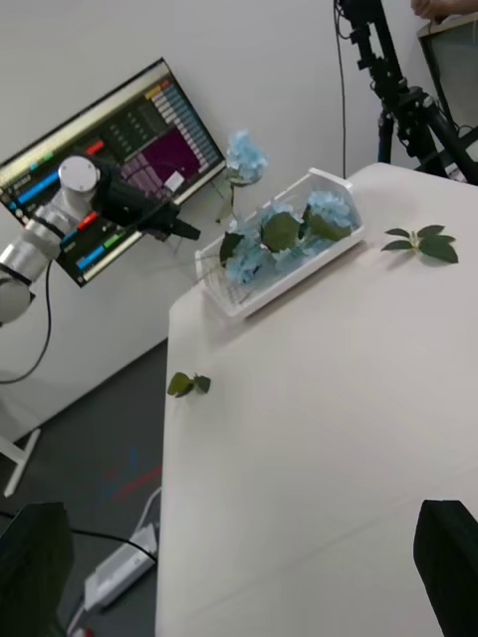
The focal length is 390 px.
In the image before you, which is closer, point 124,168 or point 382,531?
point 382,531

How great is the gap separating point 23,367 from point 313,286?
2674 mm

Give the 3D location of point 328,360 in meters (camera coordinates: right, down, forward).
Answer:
(0.146, 0.064, 0.610)

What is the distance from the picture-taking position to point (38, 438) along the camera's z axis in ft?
10.02

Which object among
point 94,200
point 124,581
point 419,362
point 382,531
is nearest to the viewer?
point 382,531

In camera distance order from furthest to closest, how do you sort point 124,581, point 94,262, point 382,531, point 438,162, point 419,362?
point 94,262 → point 124,581 → point 438,162 → point 419,362 → point 382,531

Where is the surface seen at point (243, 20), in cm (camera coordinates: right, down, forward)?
(5.1, -159.3, 205.6)

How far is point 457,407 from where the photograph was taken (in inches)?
16.92

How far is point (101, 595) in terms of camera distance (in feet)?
4.79

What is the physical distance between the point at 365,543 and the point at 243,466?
206 millimetres

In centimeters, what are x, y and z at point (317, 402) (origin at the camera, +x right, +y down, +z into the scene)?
(11.9, 11.9, 56.0)

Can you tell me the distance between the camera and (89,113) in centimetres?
189.1

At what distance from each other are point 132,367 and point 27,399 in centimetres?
84.8

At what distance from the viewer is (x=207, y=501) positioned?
0.55 meters

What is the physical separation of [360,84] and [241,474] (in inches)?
98.69

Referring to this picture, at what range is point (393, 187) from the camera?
90.3cm

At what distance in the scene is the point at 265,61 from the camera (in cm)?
215.4

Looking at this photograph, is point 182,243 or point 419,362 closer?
point 419,362

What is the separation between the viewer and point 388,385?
506mm

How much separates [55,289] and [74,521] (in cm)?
142.5

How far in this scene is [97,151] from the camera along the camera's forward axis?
1.94 m

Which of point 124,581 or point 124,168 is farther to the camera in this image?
point 124,168

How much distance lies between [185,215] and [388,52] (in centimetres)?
161.6
